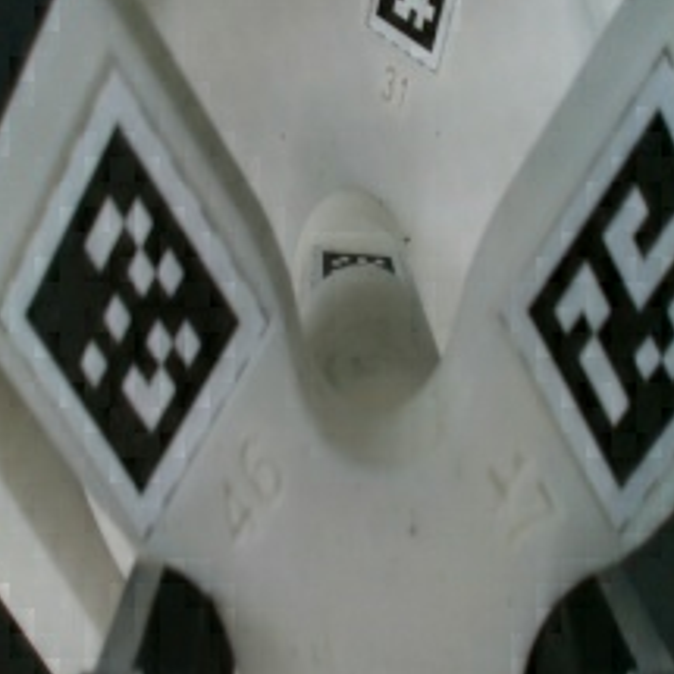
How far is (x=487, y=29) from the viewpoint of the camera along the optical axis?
0.530 feet

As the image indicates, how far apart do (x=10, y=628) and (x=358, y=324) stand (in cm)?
18.6

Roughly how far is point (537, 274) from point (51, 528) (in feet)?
0.56

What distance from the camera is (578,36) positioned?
162 mm

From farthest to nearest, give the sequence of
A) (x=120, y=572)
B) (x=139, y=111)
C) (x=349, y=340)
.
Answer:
(x=120, y=572) → (x=349, y=340) → (x=139, y=111)

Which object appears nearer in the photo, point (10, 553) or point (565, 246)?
point (565, 246)

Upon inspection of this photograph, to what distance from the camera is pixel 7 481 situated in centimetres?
16.5

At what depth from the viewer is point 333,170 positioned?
170mm

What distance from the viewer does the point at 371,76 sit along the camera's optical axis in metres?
0.16

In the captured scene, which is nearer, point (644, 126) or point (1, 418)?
point (644, 126)

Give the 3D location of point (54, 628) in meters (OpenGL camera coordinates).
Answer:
(-0.097, -0.057, -0.173)

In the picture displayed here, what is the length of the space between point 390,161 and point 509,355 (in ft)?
0.37

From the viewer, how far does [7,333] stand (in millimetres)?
63

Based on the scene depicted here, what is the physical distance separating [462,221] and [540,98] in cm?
3.4

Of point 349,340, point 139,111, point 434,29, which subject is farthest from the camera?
point 434,29

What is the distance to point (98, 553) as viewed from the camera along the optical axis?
0.596 feet

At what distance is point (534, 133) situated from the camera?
0.554ft

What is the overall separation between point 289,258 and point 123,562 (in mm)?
89

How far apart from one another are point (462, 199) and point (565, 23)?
0.04m

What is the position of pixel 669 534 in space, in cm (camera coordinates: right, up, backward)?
(13.9, -4.6, -20.7)

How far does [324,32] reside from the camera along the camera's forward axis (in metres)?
0.16

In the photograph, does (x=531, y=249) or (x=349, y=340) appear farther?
(x=349, y=340)

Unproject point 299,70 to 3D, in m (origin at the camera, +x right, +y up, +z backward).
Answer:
(-0.012, 0.049, -0.163)
